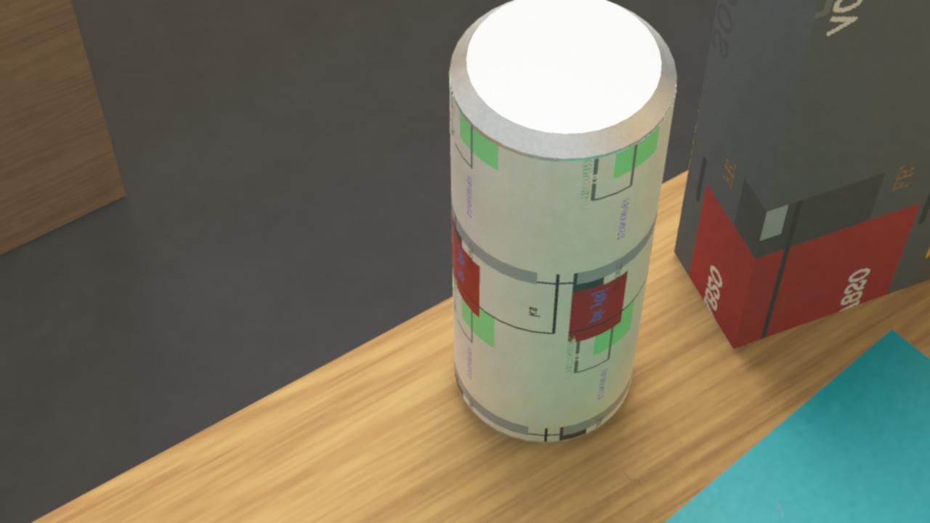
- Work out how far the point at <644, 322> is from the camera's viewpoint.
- ~48 centimeters
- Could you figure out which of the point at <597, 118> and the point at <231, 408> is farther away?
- The point at <231, 408>
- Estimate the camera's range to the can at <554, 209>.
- ~36 centimeters
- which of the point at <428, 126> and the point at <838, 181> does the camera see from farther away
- The point at <428, 126>
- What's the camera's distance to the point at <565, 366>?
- ~41 centimeters
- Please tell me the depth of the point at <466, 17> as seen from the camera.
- ~185 centimeters
